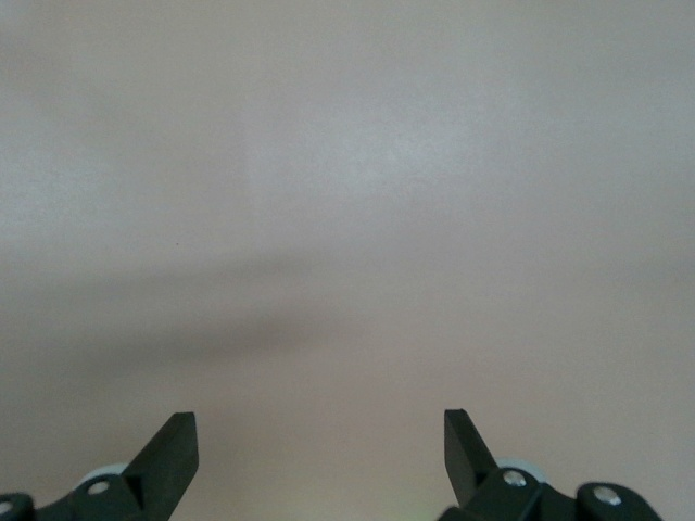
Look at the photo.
[request] What distance separates the surface at (x=428, y=90) from the surface at (x=198, y=429) in cm? No need to be exact. Answer in a sentence.
[reply] My estimate is 59 cm.
[request] Tell me the distance between the camera and the surface at (x=198, y=429). In cm, please. No need to be exact. Tell me briefly.
[reply] Approximately 63 cm.
[request] Could you estimate how far the surface at (x=245, y=444) is from the camera in cm? No need to be exact. Tell me briefly.
[reply] Close to 64 cm.
[request] How far from the camera would you say the surface at (x=428, y=90) is in cm? No need to be exact. Answer in a sentence.
[reply] The surface at (x=428, y=90) sits about 58 cm away.
[request] Distance of the surface at (x=363, y=314) from the lens in cm? No need to be exact. Answer in a sentence.
[reply] It's roughly 62 cm from the lens.
[request] Looking at this photo, what's the depth of the surface at (x=180, y=276) in cm? No need to be exact. Tell me briefly.
[reply] Roughly 59 cm from the viewpoint.
